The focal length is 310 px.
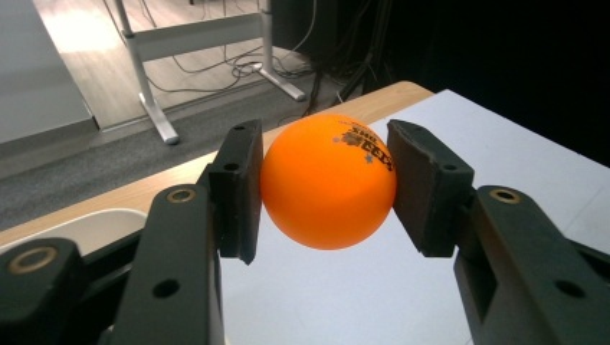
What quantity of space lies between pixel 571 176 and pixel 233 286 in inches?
20.19

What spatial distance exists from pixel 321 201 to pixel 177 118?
5.942ft

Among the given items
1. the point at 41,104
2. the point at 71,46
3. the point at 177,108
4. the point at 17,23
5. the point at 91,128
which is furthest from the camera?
the point at 71,46

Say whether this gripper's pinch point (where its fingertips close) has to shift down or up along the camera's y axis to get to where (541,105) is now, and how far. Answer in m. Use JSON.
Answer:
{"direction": "up", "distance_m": 0.246}

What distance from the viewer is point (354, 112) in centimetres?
60.8

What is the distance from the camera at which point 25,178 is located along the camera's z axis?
1.334 metres

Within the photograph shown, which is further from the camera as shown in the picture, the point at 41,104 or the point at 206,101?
the point at 206,101

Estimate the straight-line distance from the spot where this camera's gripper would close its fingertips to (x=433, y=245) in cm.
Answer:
4.5

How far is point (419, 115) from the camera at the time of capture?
1.881 feet

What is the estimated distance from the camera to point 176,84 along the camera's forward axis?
2.014 metres

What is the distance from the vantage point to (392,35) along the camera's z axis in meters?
1.577

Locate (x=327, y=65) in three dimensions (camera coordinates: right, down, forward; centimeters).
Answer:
(15.0, -71.0, 206.1)

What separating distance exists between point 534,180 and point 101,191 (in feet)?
4.809

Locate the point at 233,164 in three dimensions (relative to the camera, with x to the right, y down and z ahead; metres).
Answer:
(-0.019, -0.002, 0.085)

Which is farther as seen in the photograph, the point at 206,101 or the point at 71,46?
the point at 71,46

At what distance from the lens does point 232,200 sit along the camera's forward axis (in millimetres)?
82

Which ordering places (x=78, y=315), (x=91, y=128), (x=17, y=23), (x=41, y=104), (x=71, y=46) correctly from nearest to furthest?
(x=78, y=315) < (x=17, y=23) < (x=41, y=104) < (x=91, y=128) < (x=71, y=46)

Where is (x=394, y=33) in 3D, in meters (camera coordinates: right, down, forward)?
(0.457, -0.704, 1.573)

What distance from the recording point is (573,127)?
1.092 m

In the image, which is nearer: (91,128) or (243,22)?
(91,128)

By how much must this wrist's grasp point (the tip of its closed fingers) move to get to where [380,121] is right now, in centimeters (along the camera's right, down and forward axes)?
(12.9, -8.6, 44.3)

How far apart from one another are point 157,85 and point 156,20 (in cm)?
124.1

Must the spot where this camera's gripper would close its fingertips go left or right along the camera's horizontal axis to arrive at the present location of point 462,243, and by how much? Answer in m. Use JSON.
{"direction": "right", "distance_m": 0.037}

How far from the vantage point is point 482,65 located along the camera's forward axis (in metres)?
1.302

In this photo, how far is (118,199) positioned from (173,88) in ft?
5.774

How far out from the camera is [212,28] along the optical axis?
5.672 ft

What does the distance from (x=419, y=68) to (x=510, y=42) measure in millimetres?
436
